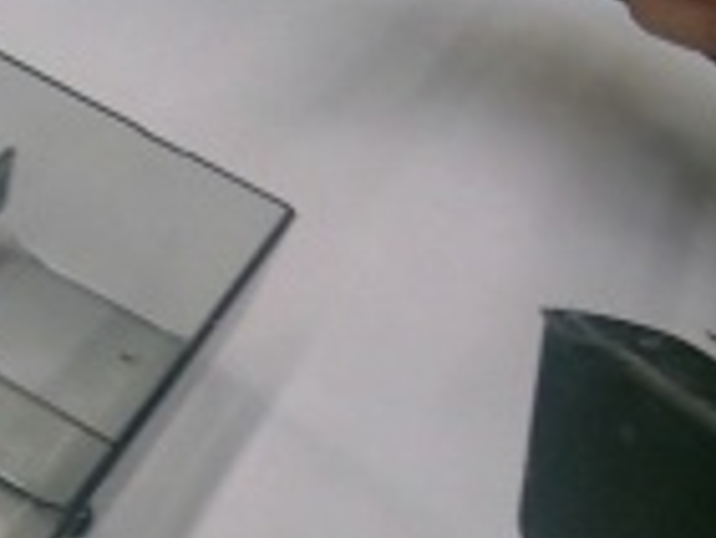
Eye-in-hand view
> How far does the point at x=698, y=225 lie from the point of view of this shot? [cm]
Maybe 38.9 cm.
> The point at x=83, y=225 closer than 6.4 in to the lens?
Nope.
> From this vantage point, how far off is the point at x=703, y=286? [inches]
It's about 14.2 in away.
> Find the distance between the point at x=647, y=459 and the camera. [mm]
Approximately 93 mm.
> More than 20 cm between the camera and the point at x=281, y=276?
Yep.
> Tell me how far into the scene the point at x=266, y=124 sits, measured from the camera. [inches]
Estimated at 13.3 in.
